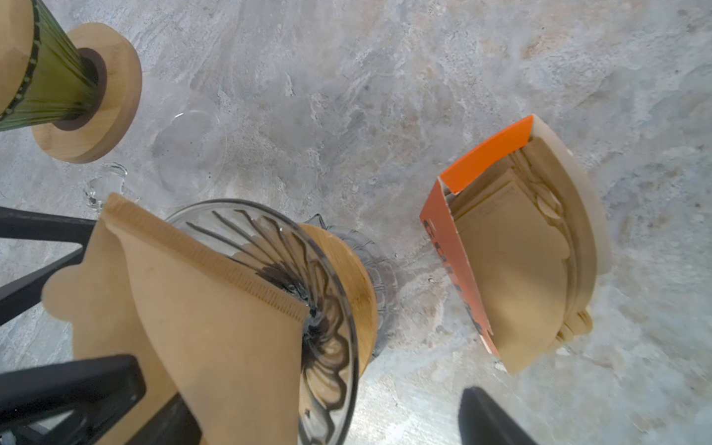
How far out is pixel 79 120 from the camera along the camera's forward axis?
0.227 m

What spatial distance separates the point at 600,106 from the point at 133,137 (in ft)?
1.497

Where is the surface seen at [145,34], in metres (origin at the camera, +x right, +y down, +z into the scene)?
(-0.258, -0.215, 0.385)

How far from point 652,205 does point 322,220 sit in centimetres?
24.6

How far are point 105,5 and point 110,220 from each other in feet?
1.511

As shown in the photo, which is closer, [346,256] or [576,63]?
[346,256]

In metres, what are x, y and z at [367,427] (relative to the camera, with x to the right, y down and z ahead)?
(0.008, 0.156, 0.276)

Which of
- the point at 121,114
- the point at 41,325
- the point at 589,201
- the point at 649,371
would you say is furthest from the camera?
the point at 41,325

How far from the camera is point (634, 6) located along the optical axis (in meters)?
0.269

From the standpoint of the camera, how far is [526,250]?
0.201m

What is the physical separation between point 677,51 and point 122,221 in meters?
0.369

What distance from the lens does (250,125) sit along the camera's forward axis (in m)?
0.336

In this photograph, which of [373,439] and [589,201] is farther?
[373,439]

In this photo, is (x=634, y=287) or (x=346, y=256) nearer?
(x=346, y=256)

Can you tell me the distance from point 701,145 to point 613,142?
0.050 m

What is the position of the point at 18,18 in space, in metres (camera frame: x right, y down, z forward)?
(-0.174, -0.100, 0.157)

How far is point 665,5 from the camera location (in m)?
0.265

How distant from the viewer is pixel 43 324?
14.51 inches

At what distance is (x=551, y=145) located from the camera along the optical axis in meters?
0.172

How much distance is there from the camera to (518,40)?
0.286 metres

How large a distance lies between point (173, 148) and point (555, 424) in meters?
0.415

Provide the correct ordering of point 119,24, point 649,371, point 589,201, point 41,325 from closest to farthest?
point 589,201, point 649,371, point 41,325, point 119,24

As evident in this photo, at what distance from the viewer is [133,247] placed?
10.8cm
